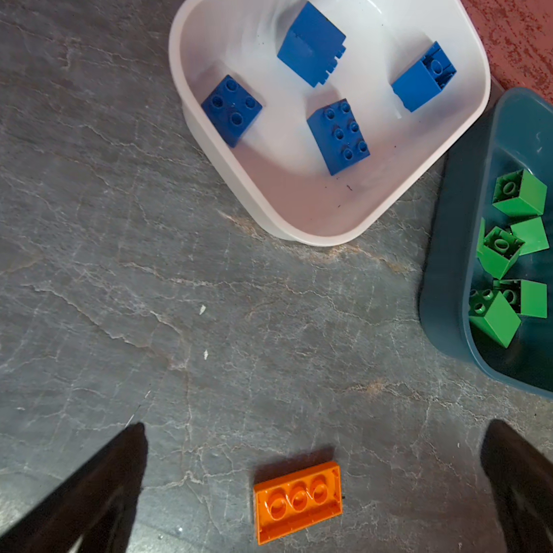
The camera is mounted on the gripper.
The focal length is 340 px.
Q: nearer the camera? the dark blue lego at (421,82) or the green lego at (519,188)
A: The dark blue lego, by the look of it.
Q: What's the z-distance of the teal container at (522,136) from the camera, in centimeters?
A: Maybe 35.8 cm.
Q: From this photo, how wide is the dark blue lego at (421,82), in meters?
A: Approximately 0.032 m.
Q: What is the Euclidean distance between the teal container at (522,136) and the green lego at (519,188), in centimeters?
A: Close to 5.5 cm.
